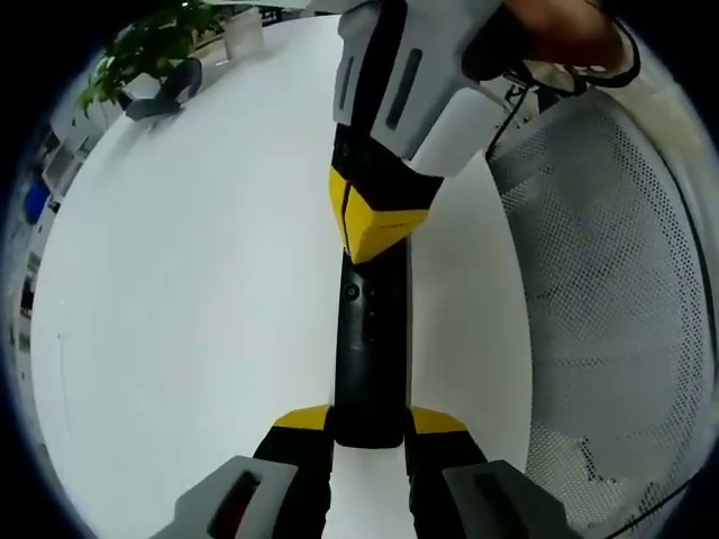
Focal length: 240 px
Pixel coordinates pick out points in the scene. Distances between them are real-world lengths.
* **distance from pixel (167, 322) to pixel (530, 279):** 290 mm
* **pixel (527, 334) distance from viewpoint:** 144 mm
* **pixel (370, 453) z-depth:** 118 mm
